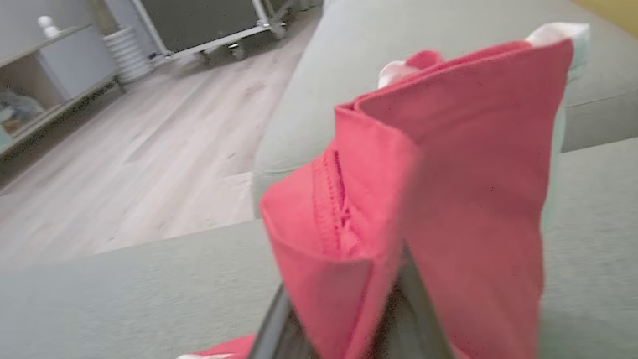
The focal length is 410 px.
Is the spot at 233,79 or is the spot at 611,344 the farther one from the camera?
The spot at 233,79 is farther.
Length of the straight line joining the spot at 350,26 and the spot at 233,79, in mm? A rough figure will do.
1500 millimeters
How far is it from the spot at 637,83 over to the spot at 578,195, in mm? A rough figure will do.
About 266 millimeters.
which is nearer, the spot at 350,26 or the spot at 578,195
The spot at 578,195 is nearer.
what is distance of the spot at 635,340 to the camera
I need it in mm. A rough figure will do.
Its depth is about 178 millimeters.
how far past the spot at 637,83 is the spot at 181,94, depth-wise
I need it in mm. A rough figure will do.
It's 1974 millimeters deeper.
